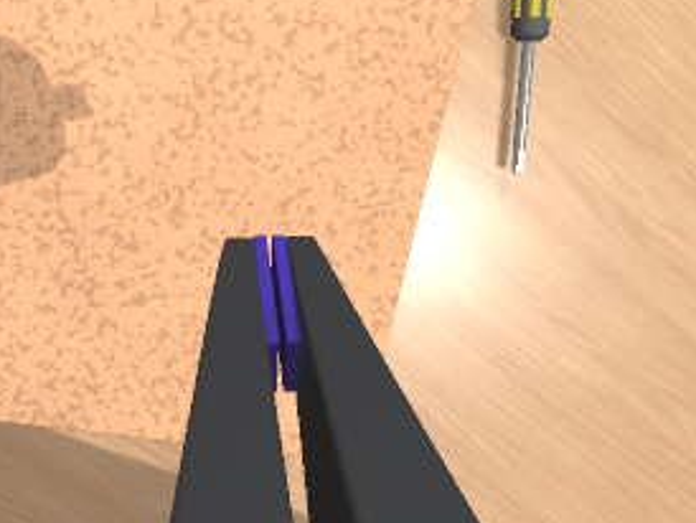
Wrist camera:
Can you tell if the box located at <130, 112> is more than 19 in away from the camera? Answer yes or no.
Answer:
no
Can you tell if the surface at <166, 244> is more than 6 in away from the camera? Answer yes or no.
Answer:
yes
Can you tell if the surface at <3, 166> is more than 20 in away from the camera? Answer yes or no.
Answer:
no
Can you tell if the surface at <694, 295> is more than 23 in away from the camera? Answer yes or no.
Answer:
no
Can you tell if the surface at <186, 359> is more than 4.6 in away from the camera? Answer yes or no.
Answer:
yes
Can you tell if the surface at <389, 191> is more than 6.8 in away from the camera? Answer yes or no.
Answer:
yes
